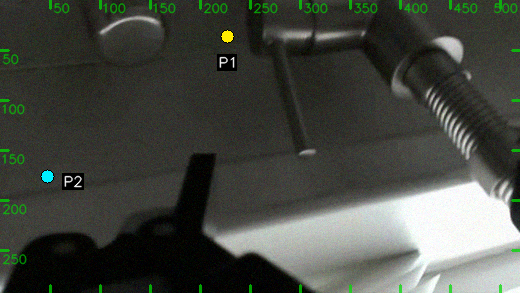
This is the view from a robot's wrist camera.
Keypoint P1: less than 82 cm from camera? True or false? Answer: true
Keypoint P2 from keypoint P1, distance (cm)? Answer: roughly 16.4 cm
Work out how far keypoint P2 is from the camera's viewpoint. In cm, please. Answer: roughly 30.6 cm
